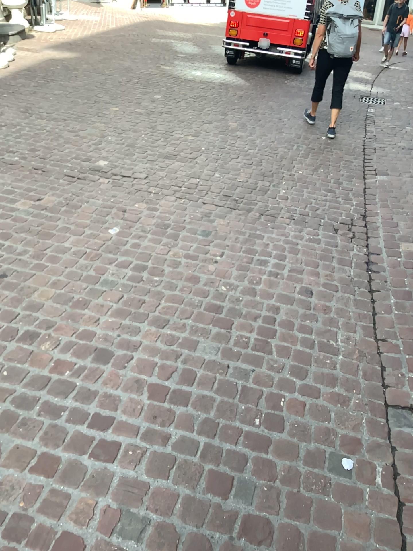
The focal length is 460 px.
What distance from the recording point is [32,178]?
357cm

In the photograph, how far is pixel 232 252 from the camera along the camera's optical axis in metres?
2.89

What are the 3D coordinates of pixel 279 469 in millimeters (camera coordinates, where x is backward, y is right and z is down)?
(-1636, 263, 708)

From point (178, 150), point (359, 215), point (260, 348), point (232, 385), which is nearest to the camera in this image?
point (232, 385)

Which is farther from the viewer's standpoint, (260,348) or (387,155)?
(387,155)

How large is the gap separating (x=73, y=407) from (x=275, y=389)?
828mm

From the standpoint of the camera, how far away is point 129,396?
1.86m

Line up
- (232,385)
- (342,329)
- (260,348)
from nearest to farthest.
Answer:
(232,385)
(260,348)
(342,329)

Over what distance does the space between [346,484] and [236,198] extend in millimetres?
2376

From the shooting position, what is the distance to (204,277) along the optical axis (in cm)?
262

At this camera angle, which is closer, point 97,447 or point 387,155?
point 97,447

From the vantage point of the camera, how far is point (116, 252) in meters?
2.78

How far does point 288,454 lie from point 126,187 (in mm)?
2474

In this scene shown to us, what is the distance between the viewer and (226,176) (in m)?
3.93

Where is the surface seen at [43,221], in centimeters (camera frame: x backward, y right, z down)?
(-302, -106, -31)

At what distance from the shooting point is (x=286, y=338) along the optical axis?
7.36 ft

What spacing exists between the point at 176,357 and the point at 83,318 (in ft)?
1.69

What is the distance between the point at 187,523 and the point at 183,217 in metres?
2.12

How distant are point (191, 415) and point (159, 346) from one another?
0.41 metres

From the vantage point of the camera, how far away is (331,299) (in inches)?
100

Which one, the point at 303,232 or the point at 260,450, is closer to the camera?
the point at 260,450

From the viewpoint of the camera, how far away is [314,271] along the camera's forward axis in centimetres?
278

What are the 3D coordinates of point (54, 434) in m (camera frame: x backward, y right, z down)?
(-1.68, -0.55, 0.60)
